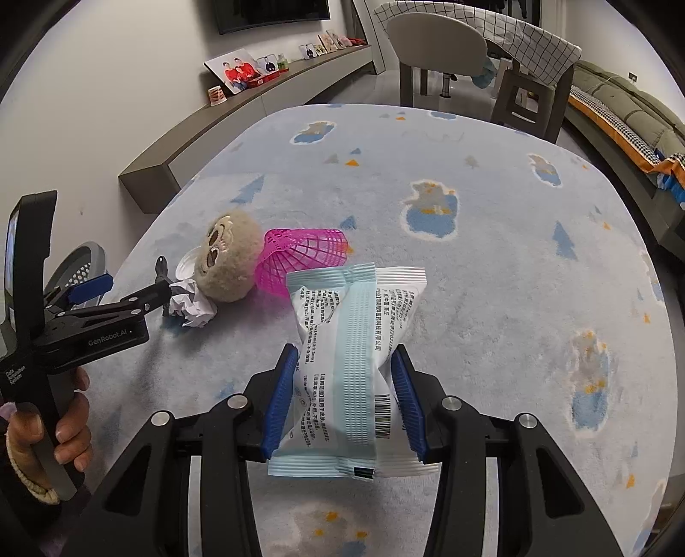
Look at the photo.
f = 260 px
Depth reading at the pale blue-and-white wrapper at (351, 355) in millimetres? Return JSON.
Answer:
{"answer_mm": 100}
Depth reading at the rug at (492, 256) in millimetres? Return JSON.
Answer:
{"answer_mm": 197}
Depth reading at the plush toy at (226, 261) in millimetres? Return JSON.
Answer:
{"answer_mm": 162}
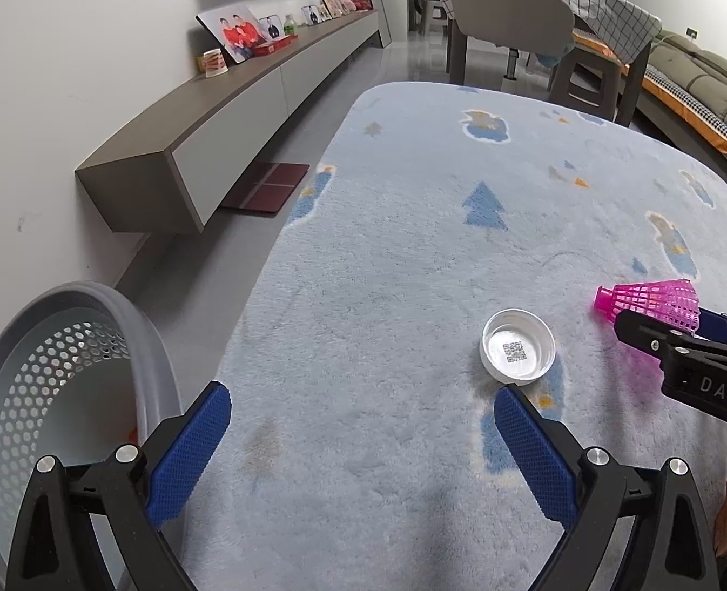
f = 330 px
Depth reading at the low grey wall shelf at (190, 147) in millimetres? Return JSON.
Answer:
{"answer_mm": 522}
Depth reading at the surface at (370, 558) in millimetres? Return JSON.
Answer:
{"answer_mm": 106}
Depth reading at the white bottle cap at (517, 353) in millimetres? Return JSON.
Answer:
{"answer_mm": 157}
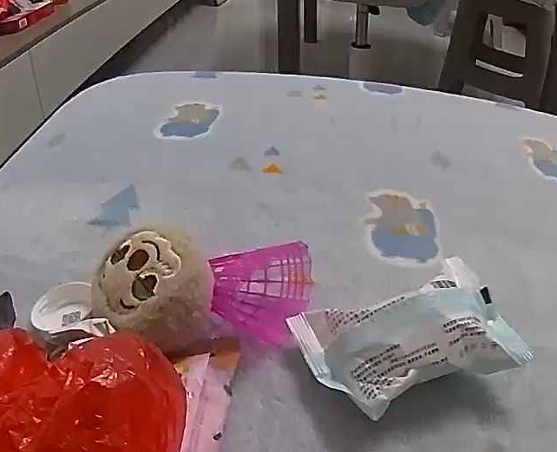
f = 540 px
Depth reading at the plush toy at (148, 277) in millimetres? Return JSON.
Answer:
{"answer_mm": 251}
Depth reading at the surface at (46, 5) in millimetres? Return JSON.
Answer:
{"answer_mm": 1273}
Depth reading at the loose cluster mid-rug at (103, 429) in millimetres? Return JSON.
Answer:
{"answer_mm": 139}
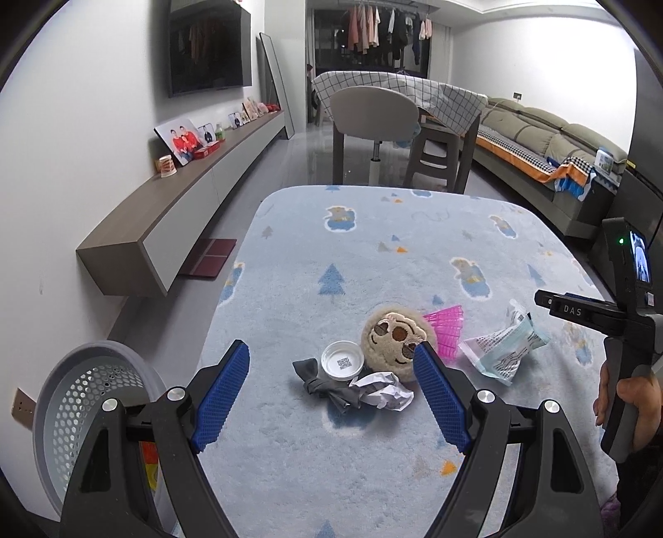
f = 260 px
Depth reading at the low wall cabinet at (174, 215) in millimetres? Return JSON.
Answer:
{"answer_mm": 662}
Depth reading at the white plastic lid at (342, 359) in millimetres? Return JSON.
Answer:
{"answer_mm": 239}
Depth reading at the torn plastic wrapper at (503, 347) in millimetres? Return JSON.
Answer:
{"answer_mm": 210}
